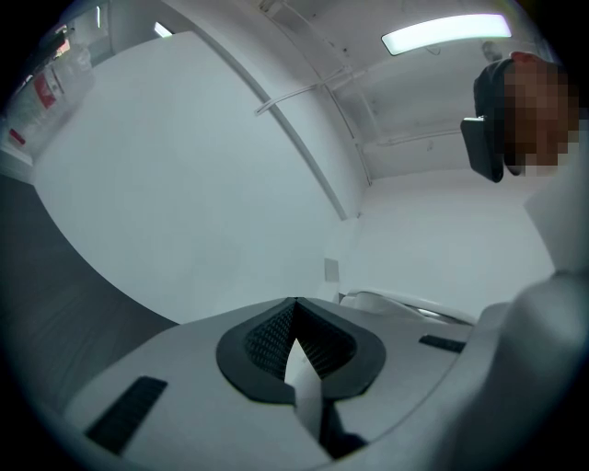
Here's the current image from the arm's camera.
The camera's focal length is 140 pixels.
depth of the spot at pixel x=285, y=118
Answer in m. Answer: 0.8
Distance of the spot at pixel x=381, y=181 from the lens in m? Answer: 1.7
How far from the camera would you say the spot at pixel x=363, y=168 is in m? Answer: 1.7
